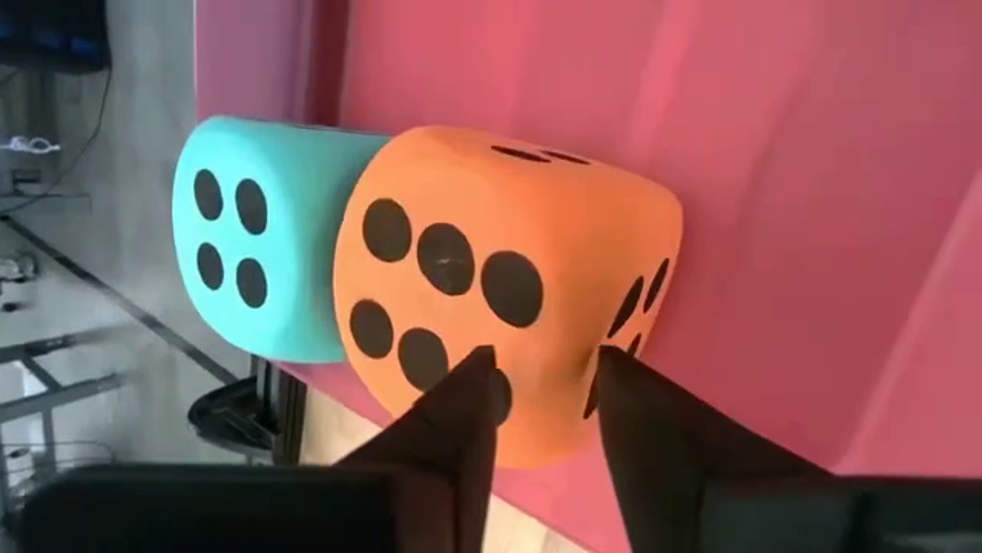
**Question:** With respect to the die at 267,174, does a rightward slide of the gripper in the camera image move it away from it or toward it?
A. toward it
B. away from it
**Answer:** B. away from it

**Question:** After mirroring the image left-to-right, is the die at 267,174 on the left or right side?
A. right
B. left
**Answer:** A. right

